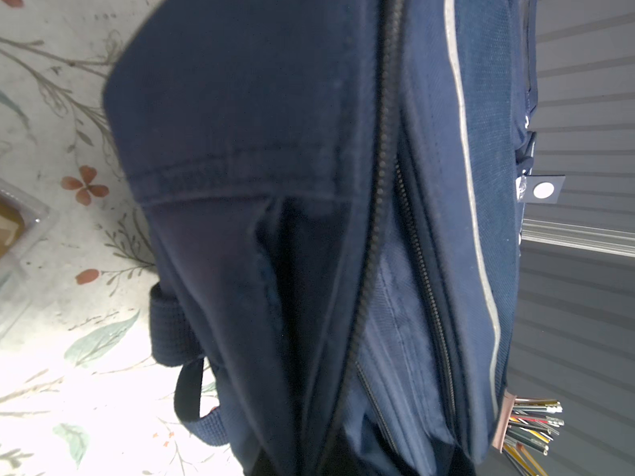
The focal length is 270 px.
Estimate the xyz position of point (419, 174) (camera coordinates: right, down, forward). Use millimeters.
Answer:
(26, -16, 72)

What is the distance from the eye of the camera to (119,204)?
11.4 centimetres

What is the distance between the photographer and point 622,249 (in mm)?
638

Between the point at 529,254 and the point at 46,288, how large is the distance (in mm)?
911

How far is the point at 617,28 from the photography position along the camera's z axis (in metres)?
0.371

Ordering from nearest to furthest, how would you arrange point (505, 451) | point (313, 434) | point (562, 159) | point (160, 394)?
point (313, 434)
point (160, 394)
point (505, 451)
point (562, 159)

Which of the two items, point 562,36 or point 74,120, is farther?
point 562,36

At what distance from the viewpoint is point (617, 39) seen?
0.380 meters

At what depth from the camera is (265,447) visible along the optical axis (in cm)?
6.4

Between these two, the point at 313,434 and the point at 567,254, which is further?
the point at 567,254

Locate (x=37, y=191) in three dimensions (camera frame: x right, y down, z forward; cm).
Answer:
(-10.5, -1.6, 9.5)

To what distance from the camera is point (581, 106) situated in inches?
18.30

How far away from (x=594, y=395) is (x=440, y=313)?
0.740 m

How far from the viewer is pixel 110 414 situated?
126 millimetres

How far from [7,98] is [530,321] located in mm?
871

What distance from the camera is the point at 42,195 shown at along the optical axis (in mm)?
96

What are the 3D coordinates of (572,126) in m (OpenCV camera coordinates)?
(0.442, -0.182, 0.499)

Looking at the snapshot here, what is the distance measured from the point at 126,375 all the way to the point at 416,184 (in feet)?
0.505

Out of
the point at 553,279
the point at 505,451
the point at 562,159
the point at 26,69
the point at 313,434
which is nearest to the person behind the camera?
the point at 313,434

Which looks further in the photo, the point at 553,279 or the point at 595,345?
the point at 553,279

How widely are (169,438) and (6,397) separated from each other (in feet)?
0.267

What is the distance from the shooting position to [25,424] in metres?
0.104

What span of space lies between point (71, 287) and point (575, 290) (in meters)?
0.886
